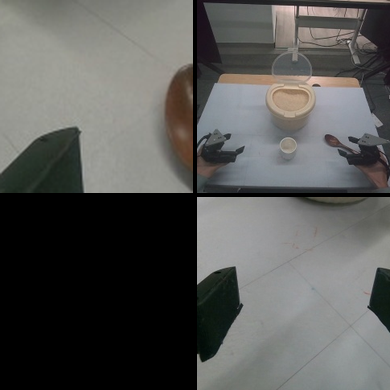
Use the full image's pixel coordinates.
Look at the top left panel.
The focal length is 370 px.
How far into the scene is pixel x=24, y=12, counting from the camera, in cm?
26.2 centimeters

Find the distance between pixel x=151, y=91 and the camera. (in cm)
19.8 centimeters

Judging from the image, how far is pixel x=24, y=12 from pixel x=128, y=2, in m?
0.069 meters

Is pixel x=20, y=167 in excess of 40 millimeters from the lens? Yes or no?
yes

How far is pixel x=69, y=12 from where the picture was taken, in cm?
25.7 centimeters

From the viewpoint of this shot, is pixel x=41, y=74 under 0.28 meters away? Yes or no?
yes

